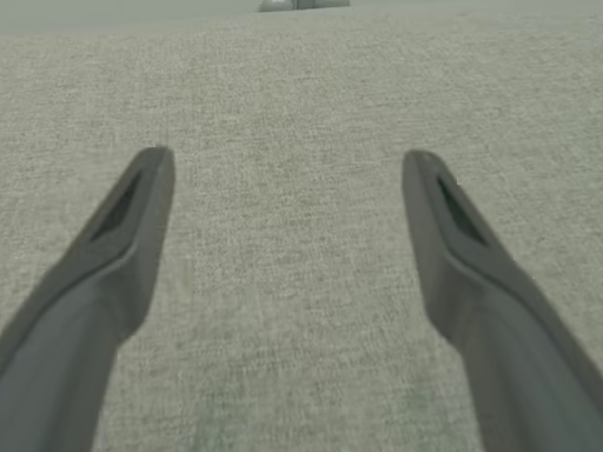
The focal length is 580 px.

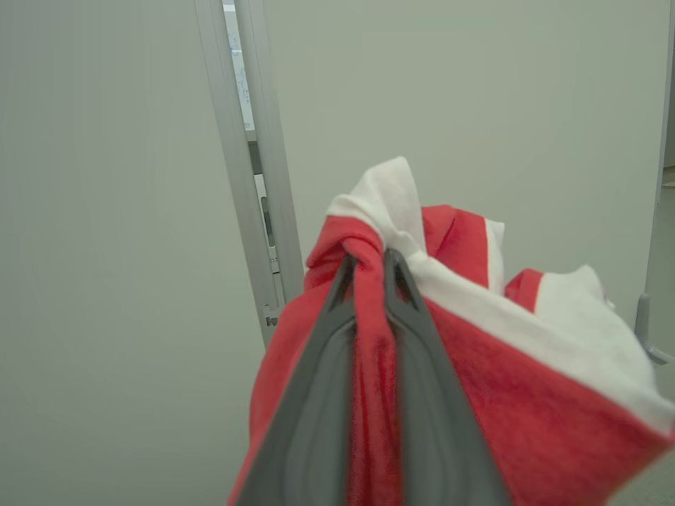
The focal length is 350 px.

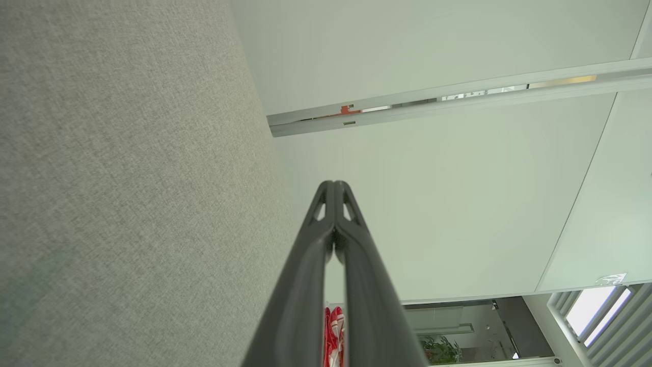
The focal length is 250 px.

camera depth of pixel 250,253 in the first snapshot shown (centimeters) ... 17.4
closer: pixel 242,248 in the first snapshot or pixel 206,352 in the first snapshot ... pixel 206,352 in the first snapshot
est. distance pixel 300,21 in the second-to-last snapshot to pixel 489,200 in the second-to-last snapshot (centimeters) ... 42.3
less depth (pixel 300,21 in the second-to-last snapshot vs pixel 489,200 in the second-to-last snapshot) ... pixel 300,21 in the second-to-last snapshot
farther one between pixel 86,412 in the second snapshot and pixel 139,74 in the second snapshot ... pixel 86,412 in the second snapshot
